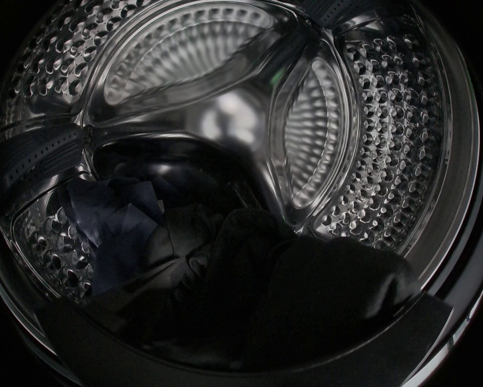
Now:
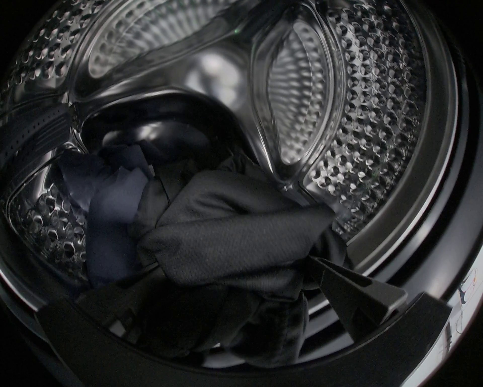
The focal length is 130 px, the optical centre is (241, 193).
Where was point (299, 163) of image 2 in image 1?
[310, 207]
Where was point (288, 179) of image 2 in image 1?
[298, 223]
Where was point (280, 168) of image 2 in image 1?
[291, 211]
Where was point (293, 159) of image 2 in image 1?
[304, 202]
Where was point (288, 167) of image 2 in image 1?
[299, 211]
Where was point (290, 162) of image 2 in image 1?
[301, 206]
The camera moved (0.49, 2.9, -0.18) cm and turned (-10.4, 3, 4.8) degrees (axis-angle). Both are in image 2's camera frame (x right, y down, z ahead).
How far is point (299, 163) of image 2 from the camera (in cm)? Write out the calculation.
In image 1: (310, 207)
Lens distortion: small
Without the rotation = (310, 207) rotated by (10.4, -3, -4.8) degrees = (301, 178)
Parallax in y = 178 - 163 = 15 px
Pixels from centre = 178 - 193 = -15 px
Depth = (focal length * move down - pixels from centre * move ahead) / parallax = (130 * 2.9 - (-15) * (-0.18)) / 15 = (377 - 2.7) / 15 = 374.3 / 15 = 25.0 cm
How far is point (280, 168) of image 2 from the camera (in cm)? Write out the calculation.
In image 1: (291, 211)
Lens distortion: small
Without the rotation = (291, 211) rotated by (10.4, -3, -4.8) degrees = (283, 183)
Parallax in y = 183 - 168 = 15 px
Pixels from centre = 183 - 193 = -10 px
Depth = (focal length * move down - pixels from centre * move ahead) / parallax = (130 * 2.9 - (-10) * (-0.18)) / 15 = (377 - 1.8) / 15 = 375.2 / 15 = 25.0 cm
